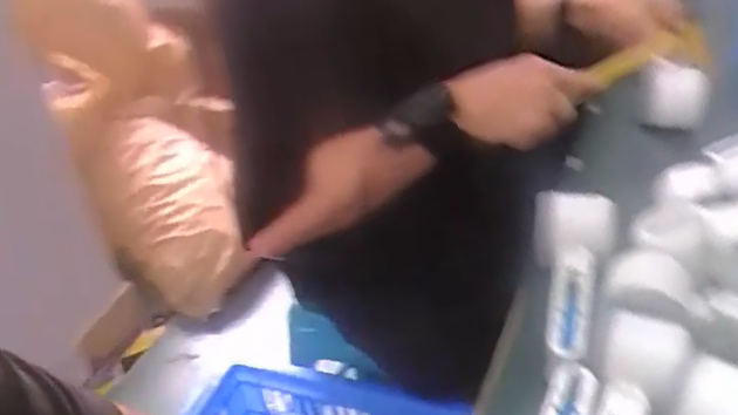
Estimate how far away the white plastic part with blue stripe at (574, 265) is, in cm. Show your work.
Endpoints: (579, 193), (569, 359)
Physical size ≈ 11.8 cm
Apparent size = √((579 - 569)² + (359 - 193)²) = 166 px
Focal length ≈ 730 px
Distance from the camera = focal length × physical size / apparent size = 730 × 11.8 / 166 = 51.9 cm
